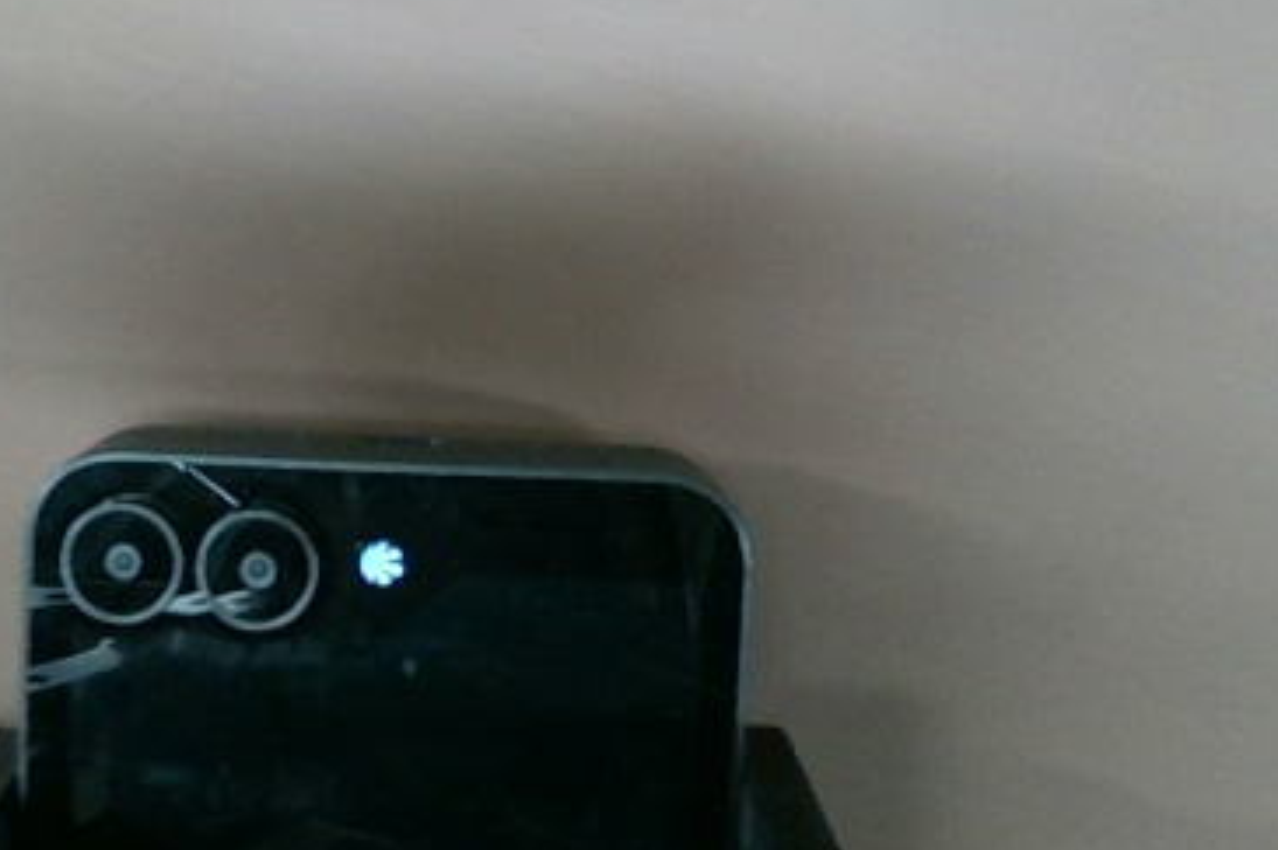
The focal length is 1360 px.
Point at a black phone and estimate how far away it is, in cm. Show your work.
Location: (383, 704)
Edges: (22, 760), (737, 760)
Size in the image = 737 - 22 = 715 px
Actual size ~ 6.9 cm
Depth = focal length * actual size / size in the image = 1360 * 6.9 / 715 = 13.1 cm
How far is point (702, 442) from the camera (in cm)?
15.5
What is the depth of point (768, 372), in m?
0.152
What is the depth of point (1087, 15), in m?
0.143
